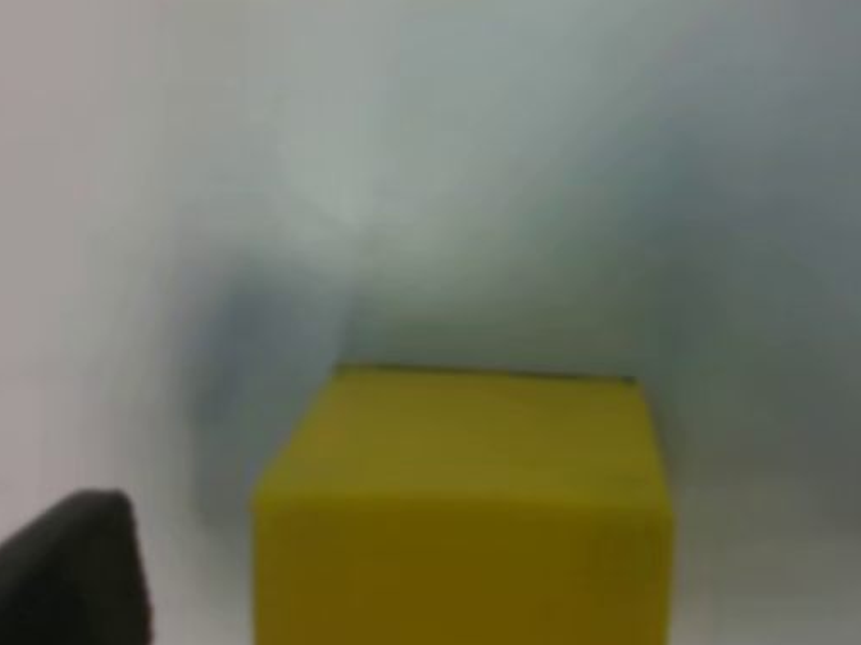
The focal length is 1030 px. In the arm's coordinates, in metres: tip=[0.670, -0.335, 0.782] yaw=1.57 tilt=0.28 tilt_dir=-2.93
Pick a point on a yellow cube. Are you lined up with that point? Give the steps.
Yellow cube: pixel (461, 513)
Going straight down, the gripper lands at: (533, 526)
Error right in the picture: about -0.006 m
Error up in the picture: about 0.012 m
Picture right, in the arm's axes = (cos(yaw), sin(yaw)) = (cos(1.57), sin(1.57)) = (0.001, 1.000)
Picture up, in the arm's axes = (-sin(yaw), cos(yaw)) = (-1.000, 0.001)
Move = error right * picture right + error up * picture up = -0.006 * (0.001, 1.000) + 0.012 * (-1.000, 0.001) = (-0.012, -0.006) m
New position = tip + move = (0.670, -0.335) + (-0.012, -0.006) = (0.658, -0.341) m
Distance to move = sqrt((-0.012)^2 + (-0.006)^2) = 0.013 m
Lined up (within 0.02 m)? 0.013 < 0.02, so yes
